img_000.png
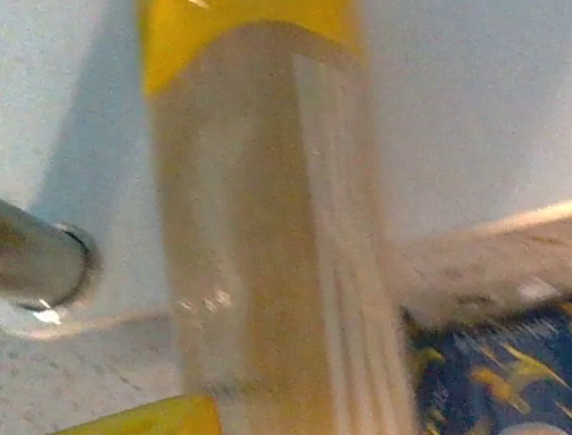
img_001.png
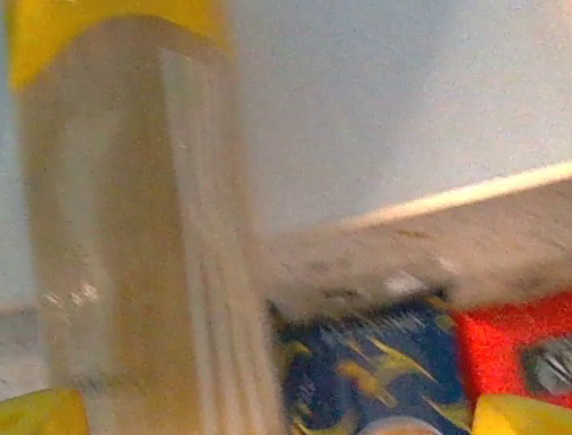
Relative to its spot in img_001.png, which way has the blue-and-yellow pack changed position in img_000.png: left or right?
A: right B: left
A: right
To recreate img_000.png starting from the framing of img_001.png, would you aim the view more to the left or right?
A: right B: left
B: left
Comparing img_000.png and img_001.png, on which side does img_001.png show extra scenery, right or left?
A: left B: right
B: right
